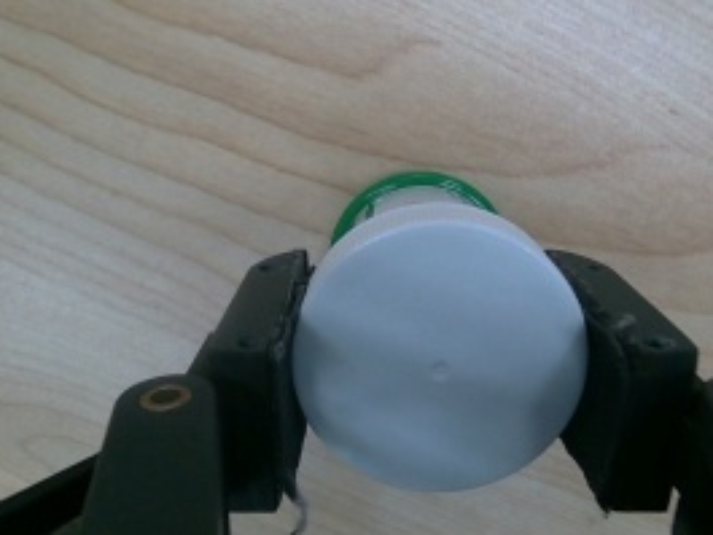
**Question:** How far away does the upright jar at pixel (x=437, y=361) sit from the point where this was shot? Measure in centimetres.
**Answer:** Approximately 7.7 centimetres.

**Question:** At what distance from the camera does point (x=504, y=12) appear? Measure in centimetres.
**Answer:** Estimated at 11.7 centimetres.

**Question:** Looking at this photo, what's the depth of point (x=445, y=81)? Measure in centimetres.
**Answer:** I'd say 12.2 centimetres.

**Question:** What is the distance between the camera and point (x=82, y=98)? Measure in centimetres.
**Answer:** I'd estimate 12.8 centimetres.

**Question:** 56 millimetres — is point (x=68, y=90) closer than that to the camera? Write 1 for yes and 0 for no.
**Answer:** 0

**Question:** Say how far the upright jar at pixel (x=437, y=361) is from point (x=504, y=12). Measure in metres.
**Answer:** It's about 0.079 metres.

